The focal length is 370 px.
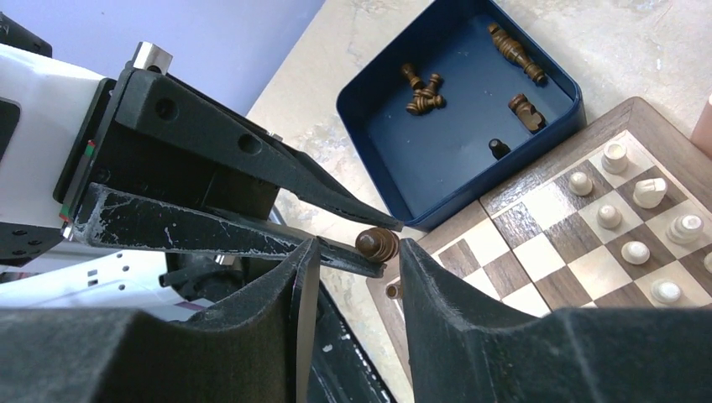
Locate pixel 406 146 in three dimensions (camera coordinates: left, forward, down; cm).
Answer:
(-4.9, 41.1, -6.9)

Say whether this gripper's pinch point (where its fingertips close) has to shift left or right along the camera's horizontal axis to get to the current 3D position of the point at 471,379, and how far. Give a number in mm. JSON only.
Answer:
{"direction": "right", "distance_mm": 19}

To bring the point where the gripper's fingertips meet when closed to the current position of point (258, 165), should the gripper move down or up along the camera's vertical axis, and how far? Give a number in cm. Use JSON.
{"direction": "up", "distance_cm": 3.2}

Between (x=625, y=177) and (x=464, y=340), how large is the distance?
28.5 centimetres

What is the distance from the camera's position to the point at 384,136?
431 millimetres

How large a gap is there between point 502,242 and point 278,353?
10.72 inches

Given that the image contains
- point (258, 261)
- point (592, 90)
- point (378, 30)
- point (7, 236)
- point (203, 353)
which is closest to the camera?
point (203, 353)

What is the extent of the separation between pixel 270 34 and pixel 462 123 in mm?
357

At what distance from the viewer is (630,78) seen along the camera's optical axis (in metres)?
0.300

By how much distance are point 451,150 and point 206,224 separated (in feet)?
0.941

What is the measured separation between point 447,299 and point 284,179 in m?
0.095

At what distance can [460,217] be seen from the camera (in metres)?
0.336

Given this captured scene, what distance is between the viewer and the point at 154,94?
124 mm

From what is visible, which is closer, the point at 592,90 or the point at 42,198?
the point at 42,198

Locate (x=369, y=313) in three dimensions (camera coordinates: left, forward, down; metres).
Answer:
(-0.008, 0.401, 0.117)

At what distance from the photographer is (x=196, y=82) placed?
55.7 cm

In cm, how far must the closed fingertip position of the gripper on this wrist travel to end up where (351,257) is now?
2.0

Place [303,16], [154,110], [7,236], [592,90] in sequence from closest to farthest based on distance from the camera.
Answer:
[154,110]
[7,236]
[592,90]
[303,16]

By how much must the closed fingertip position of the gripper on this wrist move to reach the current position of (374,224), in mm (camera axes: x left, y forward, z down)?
(-7, 19, -7)

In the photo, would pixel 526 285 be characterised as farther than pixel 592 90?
No

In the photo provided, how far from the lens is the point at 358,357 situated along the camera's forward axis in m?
0.396

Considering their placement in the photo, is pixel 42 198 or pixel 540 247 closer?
pixel 42 198

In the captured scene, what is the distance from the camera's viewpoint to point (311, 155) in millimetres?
498

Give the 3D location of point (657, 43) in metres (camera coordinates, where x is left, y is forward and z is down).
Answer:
(-0.241, 0.294, -0.134)

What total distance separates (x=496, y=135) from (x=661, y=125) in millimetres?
127

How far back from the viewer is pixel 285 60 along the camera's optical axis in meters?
0.573

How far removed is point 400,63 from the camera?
40.7cm
